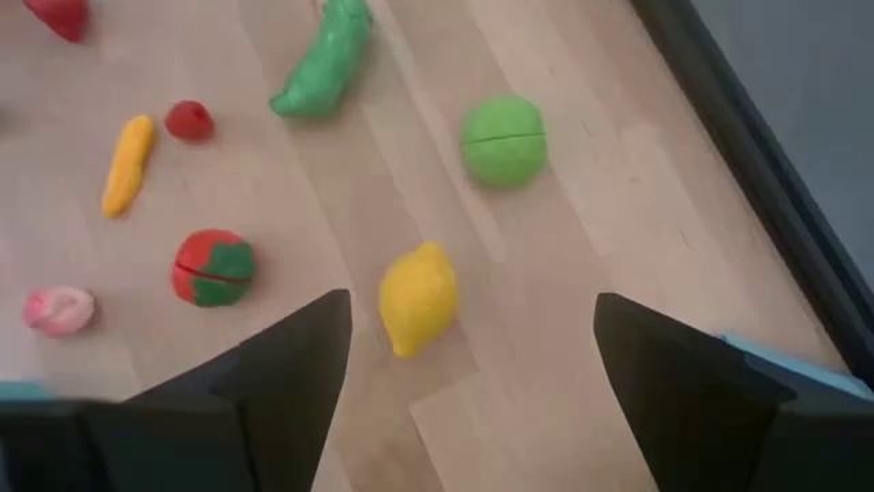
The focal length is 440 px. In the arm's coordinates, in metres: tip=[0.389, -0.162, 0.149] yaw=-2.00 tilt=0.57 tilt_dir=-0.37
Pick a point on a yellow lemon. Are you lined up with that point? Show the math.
Yellow lemon: at (417, 289)
Where the gripper would land: (464, 328)
Gap right in the picture ≈ -0.024 m
Gap up in the picture ≈ 0.019 m
Picture right, in the arm's axes = (cos(yaw), sin(yaw)) = (cos(-2.00), sin(-2.00)) = (-0.416, -0.909)
Picture up, in the arm's axes = (-sin(yaw), cos(yaw)) = (0.909, -0.416)
Move = gap right × picture right + gap up × picture up = -0.024 × (-0.416, -0.909) + 0.019 × (0.909, -0.416) = (0.027, 0.014) m
Target = tip + move = (0.389, -0.162) + (0.027, 0.014) = (0.416, -0.148) m
Distance to move = √(0.027² + 0.014²) = 0.030 m
Lined up (within 0.02 m)? 0.030 ≥ 0.02, so no
